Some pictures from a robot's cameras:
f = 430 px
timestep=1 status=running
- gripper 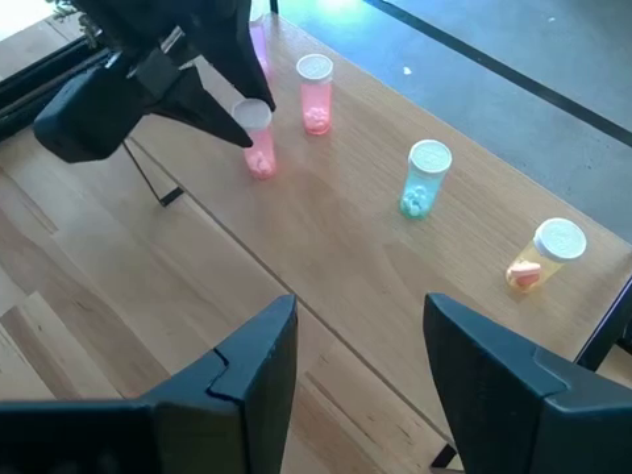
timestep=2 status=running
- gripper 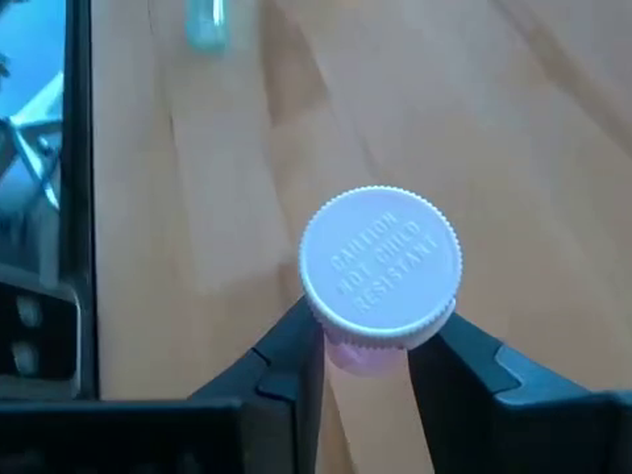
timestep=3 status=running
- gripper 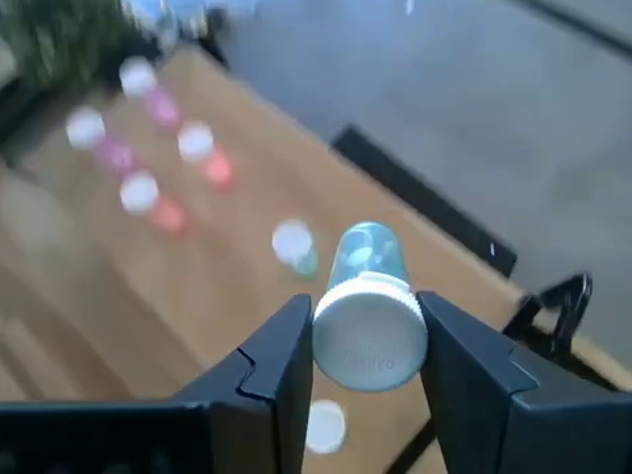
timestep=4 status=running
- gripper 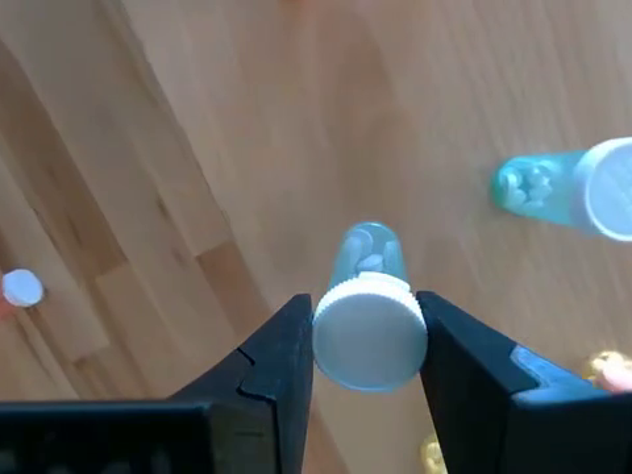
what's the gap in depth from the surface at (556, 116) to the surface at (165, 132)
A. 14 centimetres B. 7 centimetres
A
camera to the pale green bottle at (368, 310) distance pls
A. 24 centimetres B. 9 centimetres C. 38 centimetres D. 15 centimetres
B
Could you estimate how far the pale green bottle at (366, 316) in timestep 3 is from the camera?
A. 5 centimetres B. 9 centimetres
B
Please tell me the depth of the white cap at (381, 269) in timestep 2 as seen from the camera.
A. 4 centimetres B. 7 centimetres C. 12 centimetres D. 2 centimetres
B
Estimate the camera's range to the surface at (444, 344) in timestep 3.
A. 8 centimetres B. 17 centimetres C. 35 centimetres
A
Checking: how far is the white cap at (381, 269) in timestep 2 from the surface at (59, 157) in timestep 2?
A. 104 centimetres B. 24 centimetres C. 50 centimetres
B
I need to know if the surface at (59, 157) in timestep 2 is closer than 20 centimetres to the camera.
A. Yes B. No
B
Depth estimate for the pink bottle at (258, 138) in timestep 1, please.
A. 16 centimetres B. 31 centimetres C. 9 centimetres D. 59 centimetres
B
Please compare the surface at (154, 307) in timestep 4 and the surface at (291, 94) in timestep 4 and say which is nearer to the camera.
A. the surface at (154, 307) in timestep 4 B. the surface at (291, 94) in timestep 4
B
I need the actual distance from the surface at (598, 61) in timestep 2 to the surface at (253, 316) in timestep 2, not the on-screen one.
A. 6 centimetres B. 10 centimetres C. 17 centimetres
C
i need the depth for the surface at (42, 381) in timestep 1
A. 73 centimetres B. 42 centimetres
B
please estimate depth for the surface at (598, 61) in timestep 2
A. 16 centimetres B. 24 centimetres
A
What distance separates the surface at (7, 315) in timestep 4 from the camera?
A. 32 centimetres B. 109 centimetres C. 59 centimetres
A
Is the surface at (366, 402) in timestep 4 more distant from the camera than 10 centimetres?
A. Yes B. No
A
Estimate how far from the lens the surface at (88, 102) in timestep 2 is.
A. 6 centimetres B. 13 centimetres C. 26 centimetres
C
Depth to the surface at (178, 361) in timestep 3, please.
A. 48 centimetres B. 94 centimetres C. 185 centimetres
A
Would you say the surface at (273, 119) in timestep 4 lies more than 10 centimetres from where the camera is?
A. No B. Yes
B
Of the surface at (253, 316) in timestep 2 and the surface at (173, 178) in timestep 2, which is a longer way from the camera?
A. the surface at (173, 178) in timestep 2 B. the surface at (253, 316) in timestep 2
A
